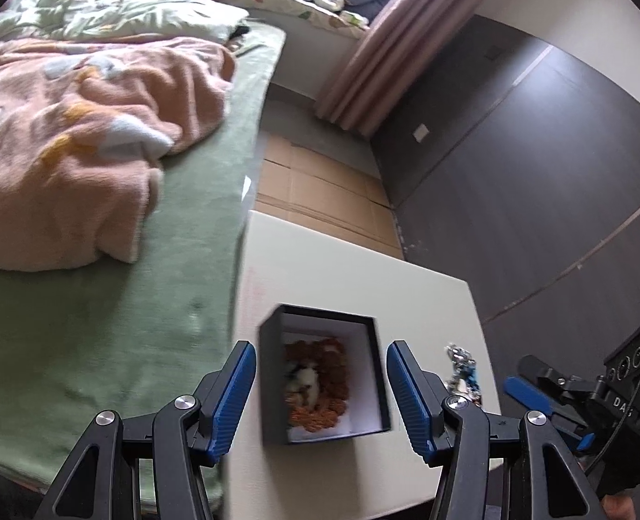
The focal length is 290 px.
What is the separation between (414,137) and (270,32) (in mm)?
908

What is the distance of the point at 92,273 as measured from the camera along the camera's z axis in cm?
21.1

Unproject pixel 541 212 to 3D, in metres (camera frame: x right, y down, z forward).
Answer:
(0.687, -0.154, 0.689)

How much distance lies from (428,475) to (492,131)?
1162 millimetres

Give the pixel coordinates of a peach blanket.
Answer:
[61, 134]

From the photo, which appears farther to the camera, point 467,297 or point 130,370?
point 467,297

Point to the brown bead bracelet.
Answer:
(326, 381)

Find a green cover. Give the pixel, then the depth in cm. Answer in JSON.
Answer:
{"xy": [84, 311], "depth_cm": 19.0}

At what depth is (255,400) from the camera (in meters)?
0.231

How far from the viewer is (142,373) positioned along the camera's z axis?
194 mm

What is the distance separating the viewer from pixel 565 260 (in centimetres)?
59.0

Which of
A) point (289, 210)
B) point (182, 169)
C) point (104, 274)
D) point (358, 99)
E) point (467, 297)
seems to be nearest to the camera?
point (104, 274)

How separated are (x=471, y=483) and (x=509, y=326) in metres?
0.871

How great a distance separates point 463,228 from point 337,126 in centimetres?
113.3

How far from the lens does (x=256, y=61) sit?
27.45 inches

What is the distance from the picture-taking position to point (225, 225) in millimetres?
326

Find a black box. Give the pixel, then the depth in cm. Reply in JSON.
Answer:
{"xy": [271, 367], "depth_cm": 22.3}

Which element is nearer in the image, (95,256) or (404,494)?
(95,256)

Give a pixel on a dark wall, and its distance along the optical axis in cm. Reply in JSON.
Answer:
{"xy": [550, 157], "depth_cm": 66.8}

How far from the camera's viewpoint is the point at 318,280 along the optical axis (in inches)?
13.74

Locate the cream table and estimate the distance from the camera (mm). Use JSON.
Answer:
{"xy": [354, 283], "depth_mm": 377}

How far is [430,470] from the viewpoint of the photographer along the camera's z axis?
0.856 feet

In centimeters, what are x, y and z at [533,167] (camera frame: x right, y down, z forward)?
(71.4, -32.0, 73.1)
